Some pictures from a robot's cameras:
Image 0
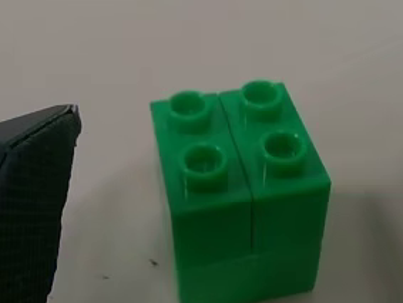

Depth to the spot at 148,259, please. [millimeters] 134 millimeters
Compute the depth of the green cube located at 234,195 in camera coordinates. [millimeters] 106 millimeters
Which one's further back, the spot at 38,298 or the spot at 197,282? the spot at 197,282
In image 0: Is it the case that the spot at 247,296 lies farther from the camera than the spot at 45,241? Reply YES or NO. YES
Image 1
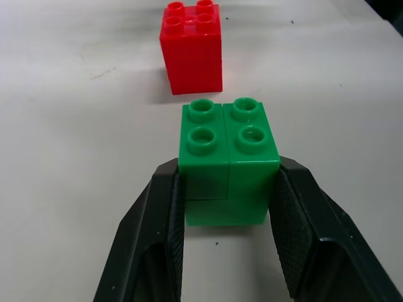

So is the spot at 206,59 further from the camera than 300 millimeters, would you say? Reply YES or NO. NO
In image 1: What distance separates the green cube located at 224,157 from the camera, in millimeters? 78 millimeters
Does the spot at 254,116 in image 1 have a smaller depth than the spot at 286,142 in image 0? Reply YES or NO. YES
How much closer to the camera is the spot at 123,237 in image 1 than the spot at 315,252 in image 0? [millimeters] 55 millimeters
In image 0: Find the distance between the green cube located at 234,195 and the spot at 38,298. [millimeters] 39 millimeters
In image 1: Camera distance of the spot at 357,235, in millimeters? 61 millimeters
